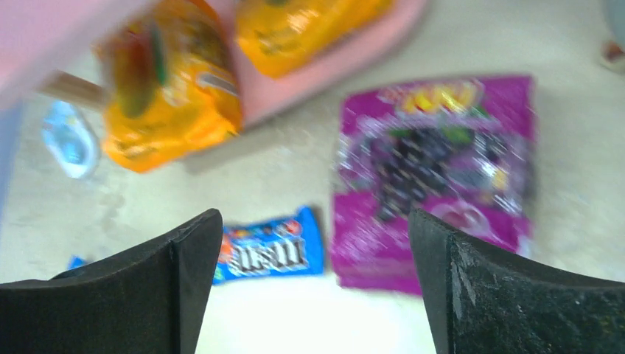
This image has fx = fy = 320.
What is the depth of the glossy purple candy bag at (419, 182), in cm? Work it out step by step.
Physical span ≈ 12.8 cm
Edge pixels: (336, 179), (529, 187)
Apparent span = √((529 - 336)² + (187 - 179)²) = 193 px
Distance from the camera = focal length · physical span / apparent span = 320 · 12.8 / 193 = 21.2 cm
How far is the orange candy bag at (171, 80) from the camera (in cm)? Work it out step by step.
Physical span ≈ 12.1 cm
Edge pixels: (111, 96), (230, 65)
Apparent span = √((230 - 111)² + (96 - 65)²) = 123 px
Distance from the camera = focal length · physical span / apparent span = 320 · 12.1 / 123 = 31.5 cm
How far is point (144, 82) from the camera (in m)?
0.318
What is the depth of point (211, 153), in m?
0.376
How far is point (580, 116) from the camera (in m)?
0.238
